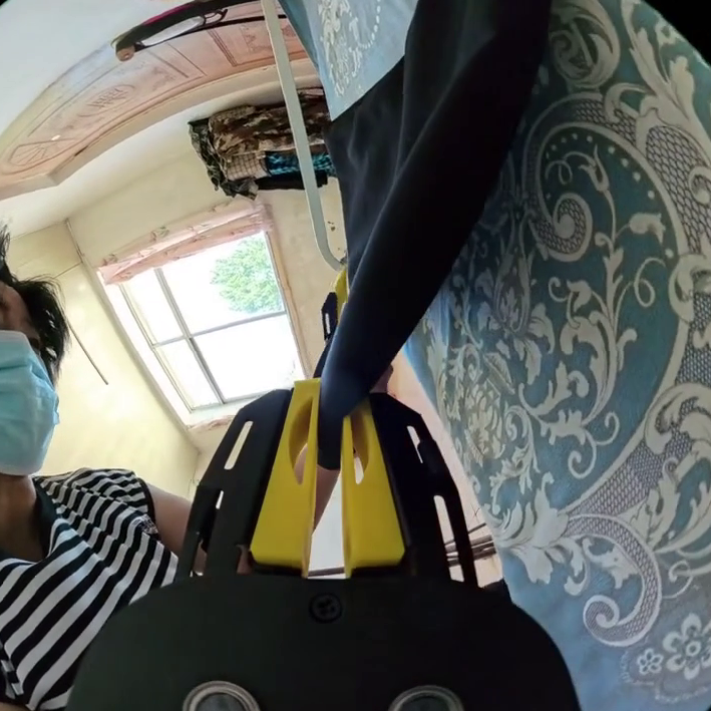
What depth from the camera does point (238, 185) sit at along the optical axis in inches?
51.17

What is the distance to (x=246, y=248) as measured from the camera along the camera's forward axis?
2.110 metres

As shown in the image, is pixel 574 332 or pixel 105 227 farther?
pixel 105 227

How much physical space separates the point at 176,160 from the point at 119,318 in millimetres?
1500

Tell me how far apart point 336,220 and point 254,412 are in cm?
215.9

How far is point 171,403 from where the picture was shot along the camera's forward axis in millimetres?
2687

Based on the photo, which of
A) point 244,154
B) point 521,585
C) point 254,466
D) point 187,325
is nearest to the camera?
point 254,466

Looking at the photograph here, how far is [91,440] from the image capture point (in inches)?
59.08

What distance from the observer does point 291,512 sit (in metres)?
0.062

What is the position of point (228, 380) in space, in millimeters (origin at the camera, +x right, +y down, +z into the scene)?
(-1407, 254, 2891)

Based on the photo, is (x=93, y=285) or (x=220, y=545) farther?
(x=93, y=285)

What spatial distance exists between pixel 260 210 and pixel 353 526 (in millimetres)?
2160

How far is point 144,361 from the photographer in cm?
234.0

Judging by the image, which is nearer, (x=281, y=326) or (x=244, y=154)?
(x=244, y=154)

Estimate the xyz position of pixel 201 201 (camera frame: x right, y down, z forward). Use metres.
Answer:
(-1.111, -1.195, 1.750)

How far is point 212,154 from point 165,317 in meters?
1.783

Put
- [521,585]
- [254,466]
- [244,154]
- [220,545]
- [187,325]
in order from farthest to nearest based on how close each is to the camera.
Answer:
[187,325] → [244,154] → [521,585] → [254,466] → [220,545]

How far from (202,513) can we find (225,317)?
271.1 centimetres

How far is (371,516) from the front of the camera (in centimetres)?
6.3

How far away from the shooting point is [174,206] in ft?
5.679

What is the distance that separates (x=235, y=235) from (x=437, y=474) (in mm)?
2195

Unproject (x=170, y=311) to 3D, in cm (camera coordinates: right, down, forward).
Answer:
(-176.1, -47.5, 234.1)

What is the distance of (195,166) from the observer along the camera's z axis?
1.617 meters
